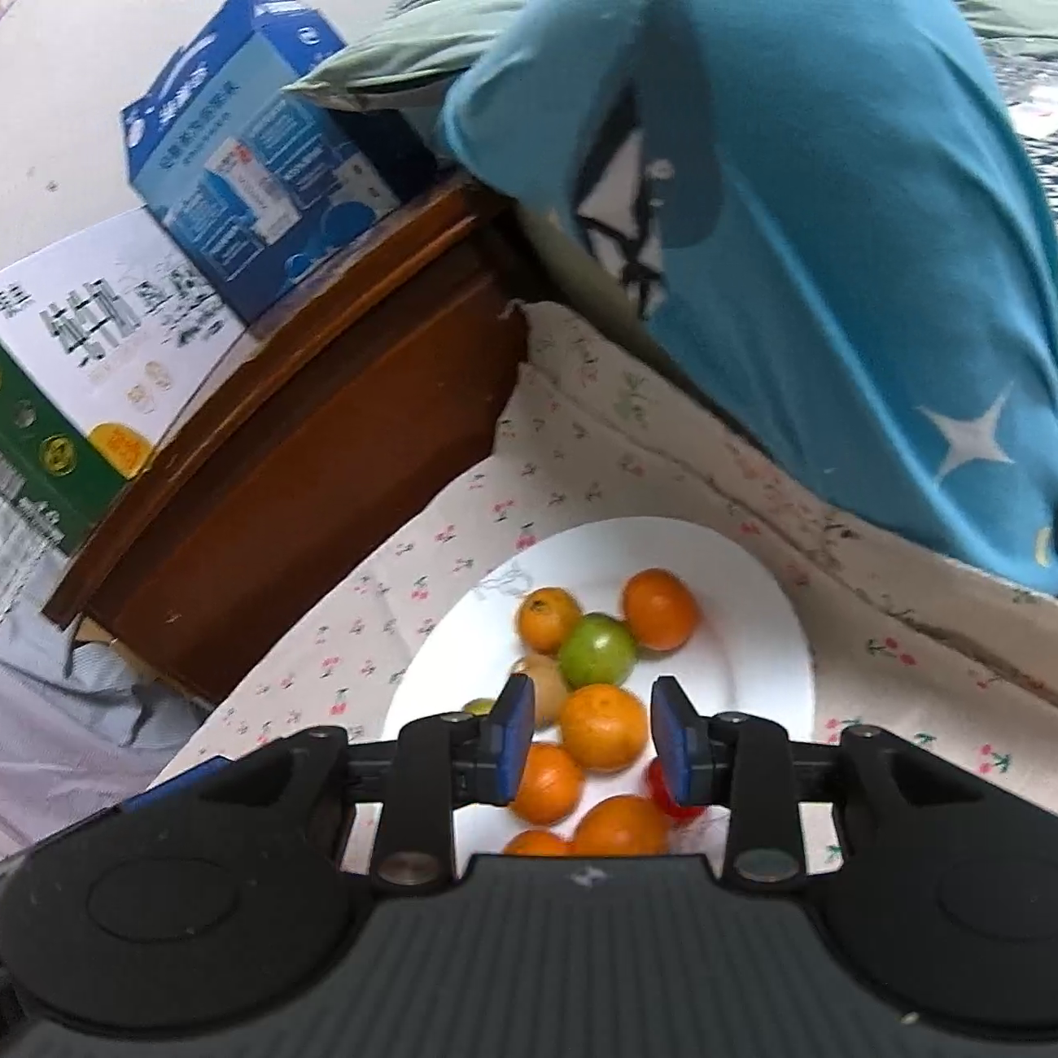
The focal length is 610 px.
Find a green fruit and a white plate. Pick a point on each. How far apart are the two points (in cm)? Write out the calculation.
Green fruit: at (596, 652), depth ≈ 23.7 cm
White plate: at (746, 659), depth ≈ 22.0 cm
Gap across the image ≈ 5.6 cm
Depth gap = 23.7 − 22.0 = 1.7 cm
Total distance = √(gap across the image² + depth gap²) = √(5.6² + 1.7²) = 5.9 cm
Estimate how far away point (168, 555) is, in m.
0.39
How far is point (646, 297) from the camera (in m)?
0.18
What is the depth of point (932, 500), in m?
0.12
